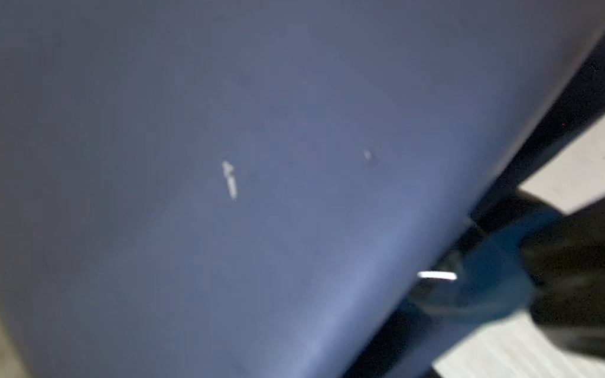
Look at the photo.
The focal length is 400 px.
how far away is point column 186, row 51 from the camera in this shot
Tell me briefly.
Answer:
It's 6.3 centimetres away.
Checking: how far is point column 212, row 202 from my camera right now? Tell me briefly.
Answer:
That's 5.5 centimetres.
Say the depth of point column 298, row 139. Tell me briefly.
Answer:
Roughly 6.1 centimetres from the viewpoint.
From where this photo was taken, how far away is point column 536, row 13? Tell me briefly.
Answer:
Close to 7.7 centimetres.
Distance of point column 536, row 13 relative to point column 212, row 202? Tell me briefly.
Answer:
About 6.9 centimetres.
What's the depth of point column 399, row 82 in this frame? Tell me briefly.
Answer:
6.7 centimetres or so.
